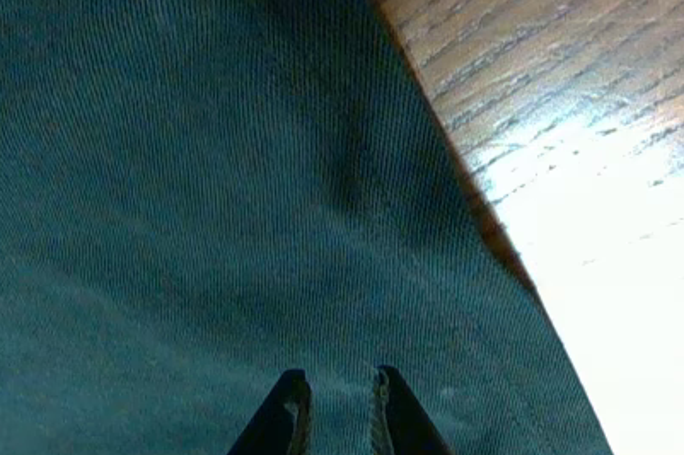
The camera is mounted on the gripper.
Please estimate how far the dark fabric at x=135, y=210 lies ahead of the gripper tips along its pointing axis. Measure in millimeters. 45 mm.
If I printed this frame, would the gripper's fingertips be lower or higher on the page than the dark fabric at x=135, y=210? Lower.
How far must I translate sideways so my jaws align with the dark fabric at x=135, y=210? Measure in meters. 0.048 m left.
